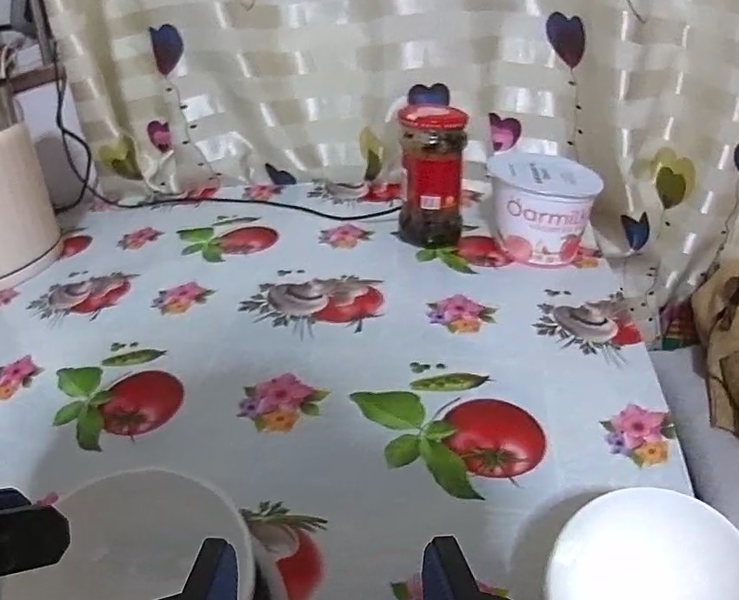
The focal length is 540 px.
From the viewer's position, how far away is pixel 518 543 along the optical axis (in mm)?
256

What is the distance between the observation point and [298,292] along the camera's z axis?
1.536 feet

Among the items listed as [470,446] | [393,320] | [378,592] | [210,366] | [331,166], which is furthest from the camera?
[331,166]

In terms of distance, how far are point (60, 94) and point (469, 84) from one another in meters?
0.489

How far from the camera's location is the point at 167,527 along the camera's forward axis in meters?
0.206

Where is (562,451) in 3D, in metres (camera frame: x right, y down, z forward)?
(0.122, 0.090, 0.310)

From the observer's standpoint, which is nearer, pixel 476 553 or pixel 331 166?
pixel 476 553

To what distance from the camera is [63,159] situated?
656 millimetres

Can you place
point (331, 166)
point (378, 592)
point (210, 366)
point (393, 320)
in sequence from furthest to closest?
point (331, 166) → point (393, 320) → point (210, 366) → point (378, 592)

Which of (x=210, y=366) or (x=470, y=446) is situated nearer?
(x=470, y=446)

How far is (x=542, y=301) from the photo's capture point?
45.5 centimetres

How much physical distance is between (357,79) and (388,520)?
1.618ft

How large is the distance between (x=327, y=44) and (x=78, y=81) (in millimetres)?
299

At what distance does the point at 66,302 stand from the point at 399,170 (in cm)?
40.9

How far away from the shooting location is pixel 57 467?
0.990 ft

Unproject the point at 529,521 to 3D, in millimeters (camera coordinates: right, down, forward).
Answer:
(91, 118, 268)

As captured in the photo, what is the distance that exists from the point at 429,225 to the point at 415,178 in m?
0.050

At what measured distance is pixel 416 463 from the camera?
0.305 m

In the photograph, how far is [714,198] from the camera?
1.775 feet

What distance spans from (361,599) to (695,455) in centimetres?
47.6

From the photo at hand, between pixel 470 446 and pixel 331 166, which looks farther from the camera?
pixel 331 166

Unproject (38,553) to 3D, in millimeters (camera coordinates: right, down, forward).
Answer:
(-97, 70, 121)

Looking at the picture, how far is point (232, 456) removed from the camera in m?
0.310
